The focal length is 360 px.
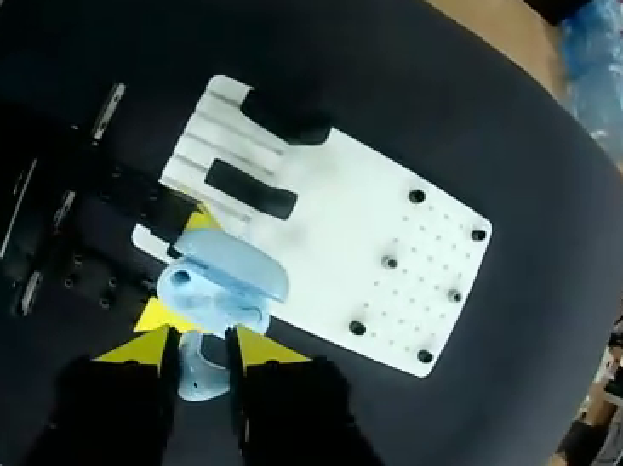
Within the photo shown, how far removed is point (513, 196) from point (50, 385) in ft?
1.61

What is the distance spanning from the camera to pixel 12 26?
0.719 feet

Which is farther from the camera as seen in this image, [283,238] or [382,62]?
[382,62]

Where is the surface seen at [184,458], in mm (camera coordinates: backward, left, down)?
(-277, 103, 217)

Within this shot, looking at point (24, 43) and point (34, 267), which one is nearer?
point (34, 267)

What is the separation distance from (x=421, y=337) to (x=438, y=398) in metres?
0.08

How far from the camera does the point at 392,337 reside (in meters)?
0.31

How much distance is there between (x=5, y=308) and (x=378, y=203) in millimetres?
344

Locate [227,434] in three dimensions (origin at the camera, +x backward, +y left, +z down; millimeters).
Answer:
(-285, 64, 185)

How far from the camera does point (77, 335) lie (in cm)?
25.1

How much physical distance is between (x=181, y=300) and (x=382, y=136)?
0.758 ft

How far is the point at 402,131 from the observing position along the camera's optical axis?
30.9 cm

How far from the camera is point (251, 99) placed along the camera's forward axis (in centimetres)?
24.7

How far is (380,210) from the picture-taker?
0.30 metres

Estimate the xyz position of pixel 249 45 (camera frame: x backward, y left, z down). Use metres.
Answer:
(-0.276, 0.047, -0.161)

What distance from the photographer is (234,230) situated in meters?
0.27

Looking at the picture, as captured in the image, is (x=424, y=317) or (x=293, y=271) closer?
(x=293, y=271)

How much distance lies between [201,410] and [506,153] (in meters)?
0.39

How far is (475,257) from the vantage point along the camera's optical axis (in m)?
0.33

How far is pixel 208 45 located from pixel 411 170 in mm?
208

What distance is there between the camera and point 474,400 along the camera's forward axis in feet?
1.12
